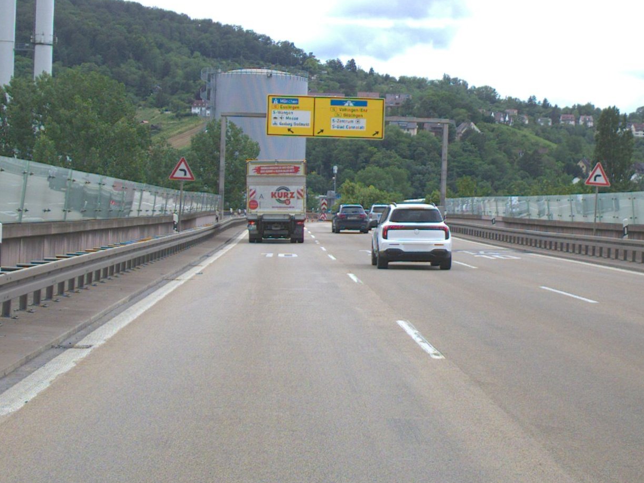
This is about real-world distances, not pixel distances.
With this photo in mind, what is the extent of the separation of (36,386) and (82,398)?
1125mm

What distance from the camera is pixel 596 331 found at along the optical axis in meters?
23.5

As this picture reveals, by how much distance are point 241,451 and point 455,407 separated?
311cm

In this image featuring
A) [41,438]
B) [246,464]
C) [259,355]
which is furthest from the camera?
[259,355]

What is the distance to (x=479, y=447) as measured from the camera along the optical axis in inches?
463

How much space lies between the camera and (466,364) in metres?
18.2

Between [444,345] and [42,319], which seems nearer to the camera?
[444,345]

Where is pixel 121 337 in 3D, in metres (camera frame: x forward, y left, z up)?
(21.30, 2.36, -1.12)

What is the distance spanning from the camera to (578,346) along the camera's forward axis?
66.9 ft

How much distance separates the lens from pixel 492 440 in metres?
12.1

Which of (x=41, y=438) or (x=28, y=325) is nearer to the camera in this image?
(x=41, y=438)

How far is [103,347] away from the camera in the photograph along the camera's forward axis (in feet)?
64.5

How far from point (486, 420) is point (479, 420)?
0.05m

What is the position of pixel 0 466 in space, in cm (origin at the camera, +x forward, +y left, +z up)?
(1059, 188, -131)

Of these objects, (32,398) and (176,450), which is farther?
(32,398)

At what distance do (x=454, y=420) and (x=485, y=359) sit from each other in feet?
17.9

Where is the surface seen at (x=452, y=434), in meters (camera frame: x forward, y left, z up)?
(12.45, -0.90, -1.32)

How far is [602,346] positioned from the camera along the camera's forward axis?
20475 millimetres

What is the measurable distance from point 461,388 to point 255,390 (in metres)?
1.79

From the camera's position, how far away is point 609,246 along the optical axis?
56033mm

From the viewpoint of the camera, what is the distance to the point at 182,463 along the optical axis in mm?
10853

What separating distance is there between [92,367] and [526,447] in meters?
6.52

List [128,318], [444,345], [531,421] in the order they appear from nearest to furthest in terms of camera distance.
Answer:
[531,421] < [444,345] < [128,318]
